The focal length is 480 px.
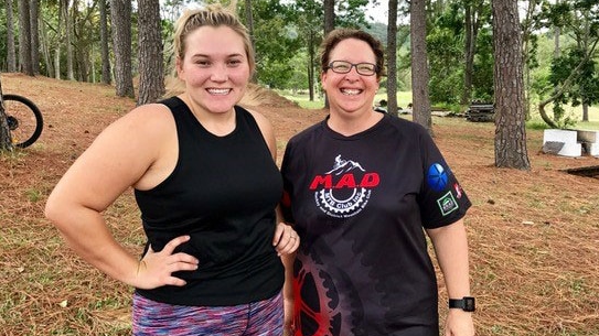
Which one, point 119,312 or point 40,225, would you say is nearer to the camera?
point 119,312

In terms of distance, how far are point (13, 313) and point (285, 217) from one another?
239 centimetres

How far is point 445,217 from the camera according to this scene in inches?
78.4

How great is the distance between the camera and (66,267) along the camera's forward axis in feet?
13.2

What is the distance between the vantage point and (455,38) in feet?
111

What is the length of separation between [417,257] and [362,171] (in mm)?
425

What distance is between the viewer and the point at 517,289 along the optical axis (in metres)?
4.31

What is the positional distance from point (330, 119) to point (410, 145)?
39cm

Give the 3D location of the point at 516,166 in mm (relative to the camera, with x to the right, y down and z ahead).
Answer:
(4287, -22, 9414)

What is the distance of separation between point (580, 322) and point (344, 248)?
287 cm

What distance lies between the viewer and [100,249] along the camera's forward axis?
67.1 inches

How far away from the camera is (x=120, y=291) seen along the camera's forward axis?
3.83 m

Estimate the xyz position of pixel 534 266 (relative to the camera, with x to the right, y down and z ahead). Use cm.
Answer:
(233, 97, 473)

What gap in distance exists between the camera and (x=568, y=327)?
3.69m

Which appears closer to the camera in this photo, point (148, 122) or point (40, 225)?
point (148, 122)

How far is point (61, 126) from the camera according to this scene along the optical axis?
367 inches

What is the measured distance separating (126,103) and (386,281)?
15.6 meters

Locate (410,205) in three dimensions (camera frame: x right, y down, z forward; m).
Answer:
(0.45, 0.15, 1.92)

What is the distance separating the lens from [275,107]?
2231 cm

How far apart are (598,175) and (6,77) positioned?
20.4m

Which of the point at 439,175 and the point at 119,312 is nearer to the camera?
the point at 439,175

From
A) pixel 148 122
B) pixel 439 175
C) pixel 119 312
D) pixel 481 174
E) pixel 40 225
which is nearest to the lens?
pixel 148 122

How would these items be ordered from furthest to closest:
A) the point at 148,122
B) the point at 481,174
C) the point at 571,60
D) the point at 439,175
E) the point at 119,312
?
the point at 571,60 → the point at 481,174 → the point at 119,312 → the point at 439,175 → the point at 148,122
